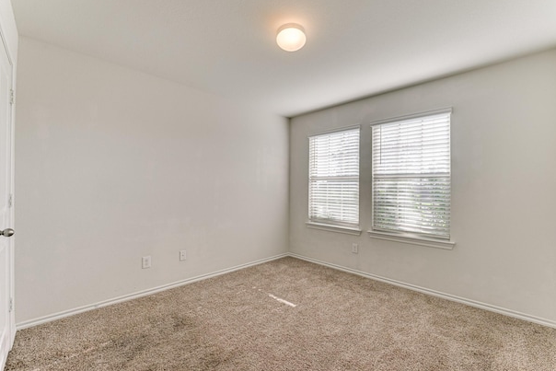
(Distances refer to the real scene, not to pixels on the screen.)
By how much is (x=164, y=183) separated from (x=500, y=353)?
3487mm

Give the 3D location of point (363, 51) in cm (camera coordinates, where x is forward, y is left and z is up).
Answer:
(245, -78, 123)

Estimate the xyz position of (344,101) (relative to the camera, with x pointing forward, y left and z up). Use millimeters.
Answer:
(3870, -965, 1206)

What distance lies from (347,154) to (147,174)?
2.68m

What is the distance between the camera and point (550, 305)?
92.2 inches

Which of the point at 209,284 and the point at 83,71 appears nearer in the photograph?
the point at 83,71

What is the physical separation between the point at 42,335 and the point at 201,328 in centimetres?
124

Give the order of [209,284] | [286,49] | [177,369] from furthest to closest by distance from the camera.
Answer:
[209,284]
[286,49]
[177,369]

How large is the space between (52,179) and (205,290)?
190 centimetres

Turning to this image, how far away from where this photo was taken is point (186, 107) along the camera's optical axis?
3397 millimetres

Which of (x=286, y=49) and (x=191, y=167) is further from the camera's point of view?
(x=191, y=167)

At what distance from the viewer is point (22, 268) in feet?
7.58

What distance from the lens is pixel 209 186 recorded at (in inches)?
143

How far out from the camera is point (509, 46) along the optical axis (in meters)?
2.34

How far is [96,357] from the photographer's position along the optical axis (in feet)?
6.28

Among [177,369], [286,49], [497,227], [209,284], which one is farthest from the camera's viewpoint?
[209,284]

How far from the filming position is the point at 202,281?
3461mm

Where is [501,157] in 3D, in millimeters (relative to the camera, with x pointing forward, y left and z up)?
(2608, -2193, 271)

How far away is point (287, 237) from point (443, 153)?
276 cm

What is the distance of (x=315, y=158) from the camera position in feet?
14.5

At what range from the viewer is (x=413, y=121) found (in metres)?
3.23

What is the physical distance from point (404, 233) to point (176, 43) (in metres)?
3.20
